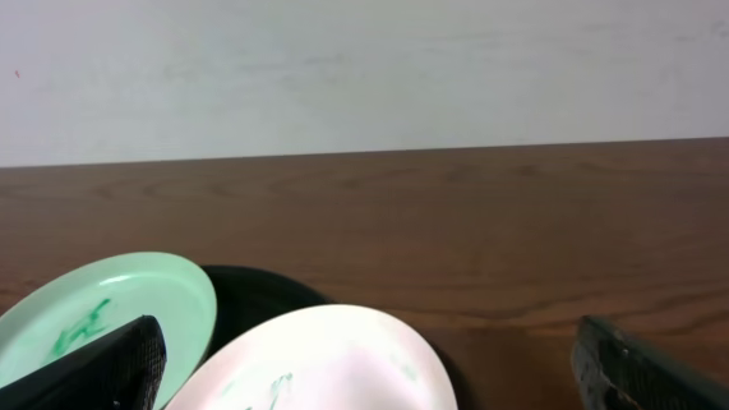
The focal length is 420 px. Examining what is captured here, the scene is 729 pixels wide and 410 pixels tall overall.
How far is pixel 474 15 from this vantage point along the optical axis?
53.1 centimetres

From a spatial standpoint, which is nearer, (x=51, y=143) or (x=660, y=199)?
(x=660, y=199)

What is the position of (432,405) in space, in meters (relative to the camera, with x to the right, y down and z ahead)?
(0.039, 0.116, 0.240)

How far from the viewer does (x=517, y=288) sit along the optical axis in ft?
1.19

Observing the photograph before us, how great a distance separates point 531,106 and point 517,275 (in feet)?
0.97

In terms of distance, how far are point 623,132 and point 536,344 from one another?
405 mm

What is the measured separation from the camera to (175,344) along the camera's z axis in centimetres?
33.2

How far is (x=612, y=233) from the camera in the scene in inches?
16.19

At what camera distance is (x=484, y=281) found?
1.226ft

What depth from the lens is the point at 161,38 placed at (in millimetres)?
619

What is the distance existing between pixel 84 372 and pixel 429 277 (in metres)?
0.34

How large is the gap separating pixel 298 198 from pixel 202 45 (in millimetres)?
275

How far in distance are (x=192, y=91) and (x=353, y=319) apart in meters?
0.52

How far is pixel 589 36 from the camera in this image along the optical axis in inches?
20.39

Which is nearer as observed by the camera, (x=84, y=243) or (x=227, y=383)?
(x=227, y=383)

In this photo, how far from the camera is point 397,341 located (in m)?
0.27

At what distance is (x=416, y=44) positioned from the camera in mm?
559

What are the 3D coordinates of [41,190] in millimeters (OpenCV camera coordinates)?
(-600, -26, 758)

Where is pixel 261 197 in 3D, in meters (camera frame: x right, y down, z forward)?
(-0.150, -0.011, 0.600)

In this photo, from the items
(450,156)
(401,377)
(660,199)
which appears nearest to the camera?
(401,377)

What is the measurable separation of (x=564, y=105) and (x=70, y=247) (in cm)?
69.4

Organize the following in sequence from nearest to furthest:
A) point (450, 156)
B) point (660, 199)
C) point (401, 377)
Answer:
point (401, 377)
point (660, 199)
point (450, 156)

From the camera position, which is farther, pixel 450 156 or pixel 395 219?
pixel 450 156
